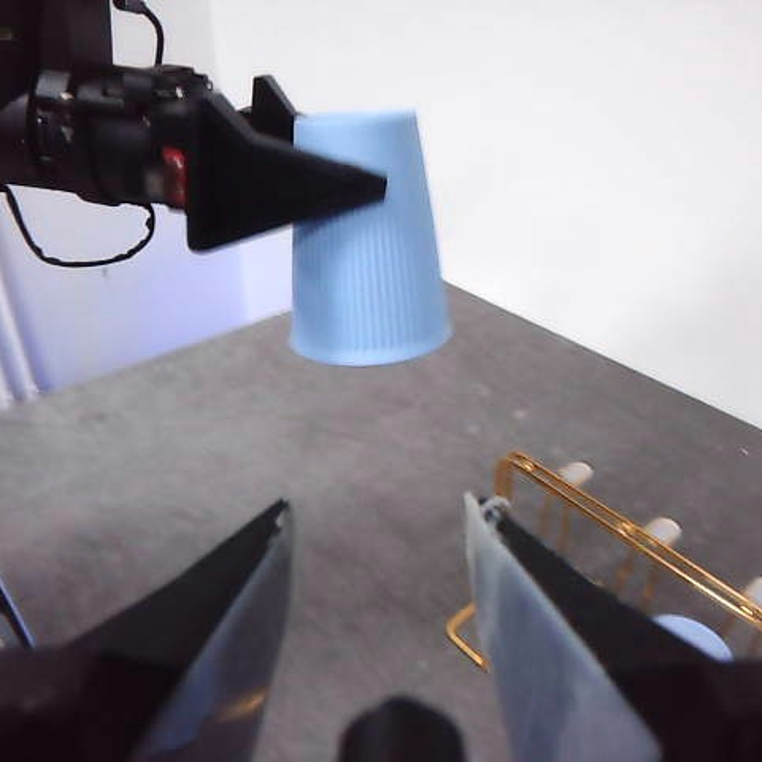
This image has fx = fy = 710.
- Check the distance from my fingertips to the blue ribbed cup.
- 202 millimeters
